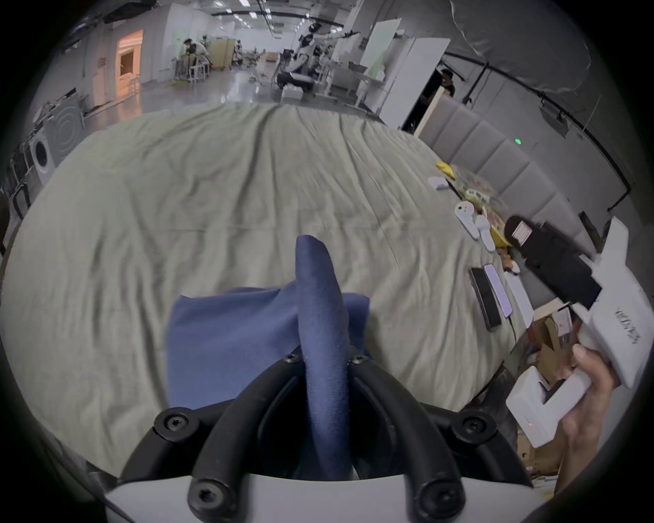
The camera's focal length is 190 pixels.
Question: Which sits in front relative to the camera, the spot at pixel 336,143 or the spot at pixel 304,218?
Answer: the spot at pixel 304,218

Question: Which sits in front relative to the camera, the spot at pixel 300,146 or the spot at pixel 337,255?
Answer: the spot at pixel 337,255

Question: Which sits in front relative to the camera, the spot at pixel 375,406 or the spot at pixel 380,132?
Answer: the spot at pixel 375,406

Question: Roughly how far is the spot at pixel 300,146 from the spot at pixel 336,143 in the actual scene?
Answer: around 13.2 cm

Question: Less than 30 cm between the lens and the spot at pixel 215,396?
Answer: yes

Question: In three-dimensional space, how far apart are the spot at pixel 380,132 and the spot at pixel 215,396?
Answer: around 103.3 cm

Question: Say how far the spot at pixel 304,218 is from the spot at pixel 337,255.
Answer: around 8.7 cm

